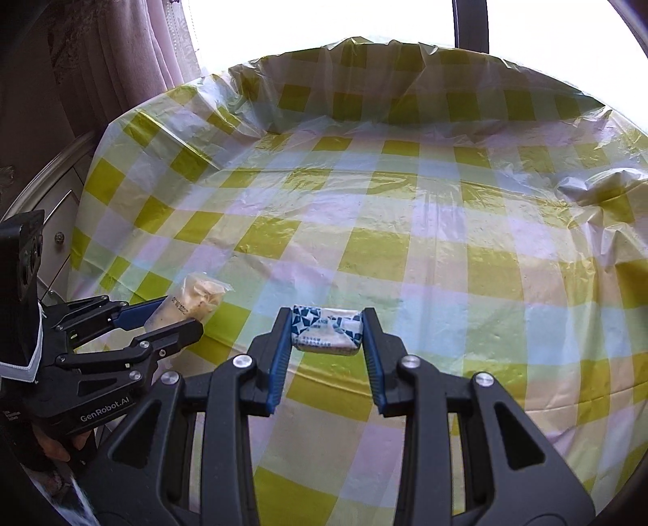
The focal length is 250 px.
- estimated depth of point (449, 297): 18 centimetres
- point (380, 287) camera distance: 19 centimetres
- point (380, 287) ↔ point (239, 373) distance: 14 centimetres
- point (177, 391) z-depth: 6 centimetres
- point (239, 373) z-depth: 7 centimetres
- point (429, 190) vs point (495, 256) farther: Point (429, 190)
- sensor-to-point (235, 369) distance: 7 centimetres
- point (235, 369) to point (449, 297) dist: 16 centimetres
